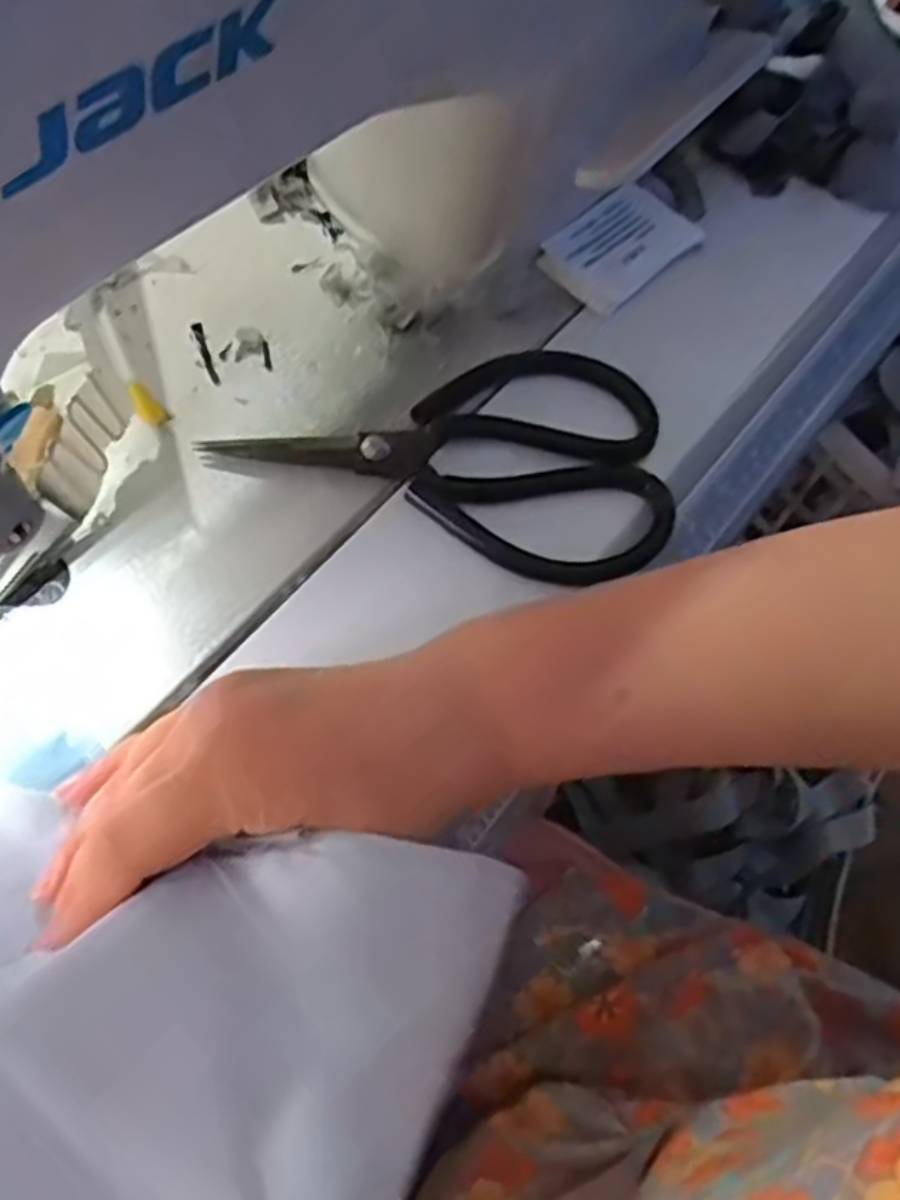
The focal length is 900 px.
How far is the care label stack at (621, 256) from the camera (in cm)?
42.8
